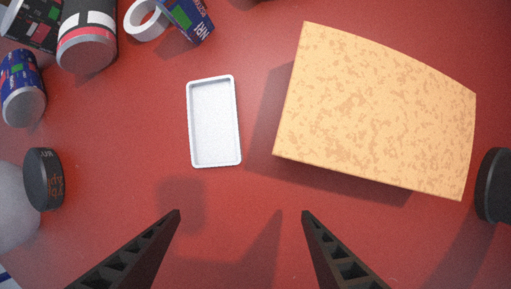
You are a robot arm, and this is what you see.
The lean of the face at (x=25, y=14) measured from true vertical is 0°.
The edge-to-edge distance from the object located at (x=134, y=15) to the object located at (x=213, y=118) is 7 centimeters.
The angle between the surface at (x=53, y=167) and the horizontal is 90°.
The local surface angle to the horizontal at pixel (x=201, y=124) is 0°.
